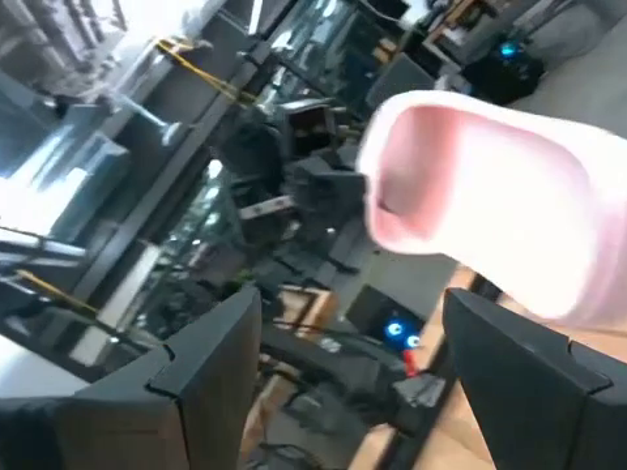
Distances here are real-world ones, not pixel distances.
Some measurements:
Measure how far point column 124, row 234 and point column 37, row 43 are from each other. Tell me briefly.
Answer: Estimated: 218 cm.
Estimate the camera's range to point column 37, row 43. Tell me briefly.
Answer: Looks like 278 cm.
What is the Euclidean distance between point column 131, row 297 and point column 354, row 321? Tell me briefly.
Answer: Just about 325 cm.
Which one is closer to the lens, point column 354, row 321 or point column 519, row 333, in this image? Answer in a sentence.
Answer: It's point column 519, row 333.
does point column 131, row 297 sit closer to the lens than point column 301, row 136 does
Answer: no
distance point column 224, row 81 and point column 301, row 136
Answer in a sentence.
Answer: I get 438 cm.
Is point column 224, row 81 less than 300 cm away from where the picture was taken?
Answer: no
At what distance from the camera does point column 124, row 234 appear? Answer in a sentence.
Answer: I'd say 456 cm.
